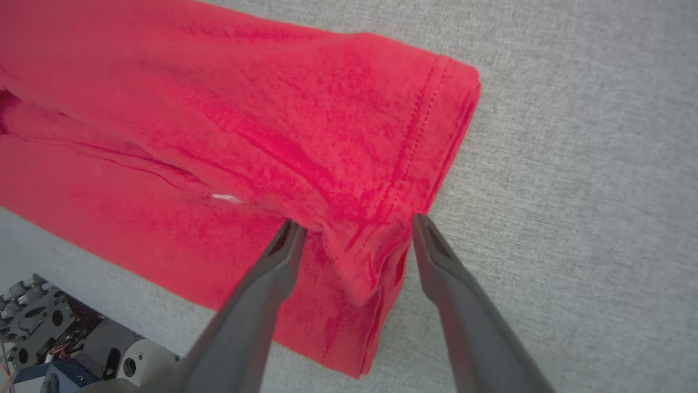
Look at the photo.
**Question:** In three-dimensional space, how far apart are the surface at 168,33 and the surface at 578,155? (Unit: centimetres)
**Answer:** approximately 20.7 cm

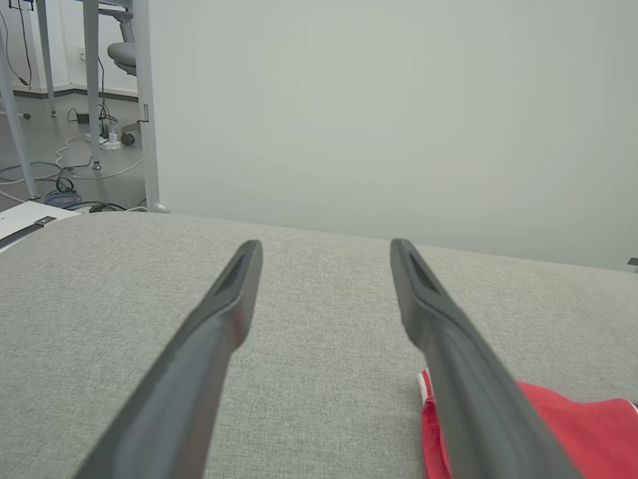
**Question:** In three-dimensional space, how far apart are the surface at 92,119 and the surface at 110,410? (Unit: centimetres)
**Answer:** approximately 153.9 cm

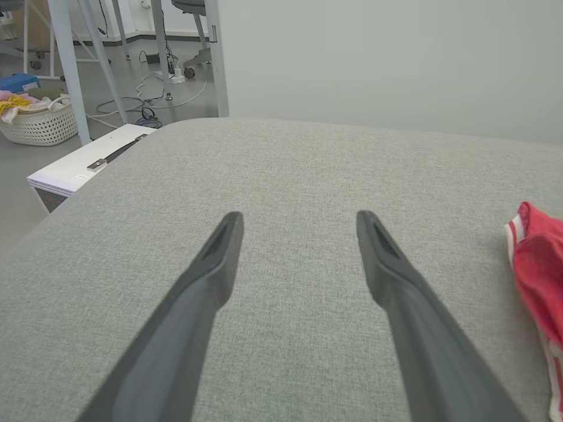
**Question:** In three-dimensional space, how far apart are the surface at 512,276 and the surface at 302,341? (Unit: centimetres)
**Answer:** approximately 17.4 cm

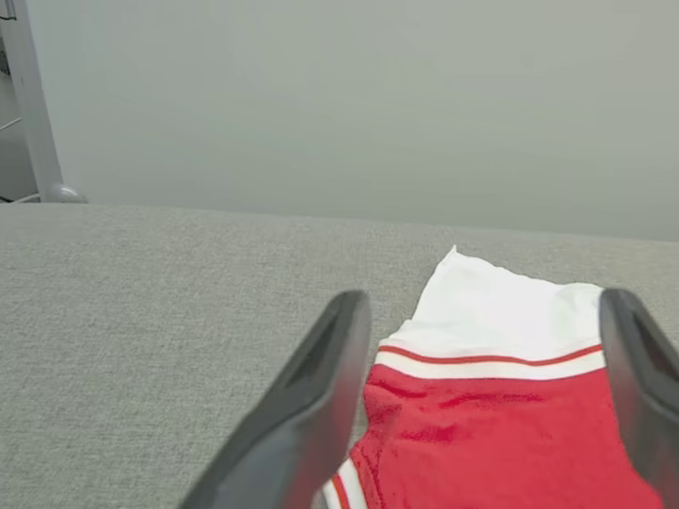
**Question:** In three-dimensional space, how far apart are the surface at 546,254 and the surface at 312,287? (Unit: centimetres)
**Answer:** approximately 17.7 cm

